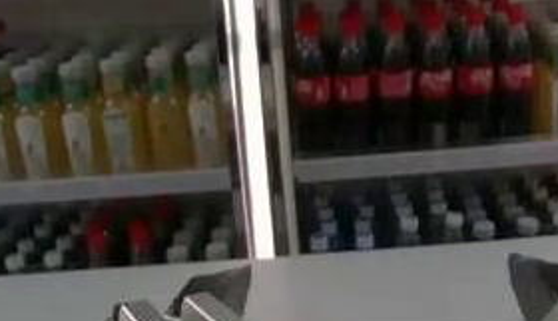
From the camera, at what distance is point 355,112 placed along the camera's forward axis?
113.2 centimetres

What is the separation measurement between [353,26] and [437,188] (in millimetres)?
388

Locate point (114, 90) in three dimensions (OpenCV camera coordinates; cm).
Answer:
(-27.3, -11.9, 115.6)

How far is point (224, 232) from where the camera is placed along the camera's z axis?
4.208 ft

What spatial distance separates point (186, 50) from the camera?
1.19 m

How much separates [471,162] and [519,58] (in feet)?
0.64

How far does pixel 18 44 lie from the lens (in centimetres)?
140.5

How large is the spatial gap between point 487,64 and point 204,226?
2.040 ft

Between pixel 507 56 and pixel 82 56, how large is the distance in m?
0.73

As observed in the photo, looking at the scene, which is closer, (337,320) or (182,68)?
(337,320)

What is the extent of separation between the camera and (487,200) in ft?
4.25

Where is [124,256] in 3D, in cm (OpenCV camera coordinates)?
(-27.9, 17.4, 127.1)

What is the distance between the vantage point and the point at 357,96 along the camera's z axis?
1.12m

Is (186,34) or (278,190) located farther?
(186,34)

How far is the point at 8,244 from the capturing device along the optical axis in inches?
53.24

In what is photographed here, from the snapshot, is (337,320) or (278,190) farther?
(278,190)

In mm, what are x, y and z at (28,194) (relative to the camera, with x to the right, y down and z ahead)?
(-418, 56, 1185)

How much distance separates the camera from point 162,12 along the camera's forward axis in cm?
144.4

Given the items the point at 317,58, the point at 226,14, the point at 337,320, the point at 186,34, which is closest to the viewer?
the point at 337,320

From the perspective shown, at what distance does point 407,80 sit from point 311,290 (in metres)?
0.63

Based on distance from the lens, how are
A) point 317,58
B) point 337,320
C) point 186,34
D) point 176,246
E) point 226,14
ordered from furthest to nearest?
1. point 186,34
2. point 176,246
3. point 317,58
4. point 226,14
5. point 337,320

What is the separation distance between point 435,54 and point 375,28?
12.4 centimetres

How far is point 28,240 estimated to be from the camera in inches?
54.26
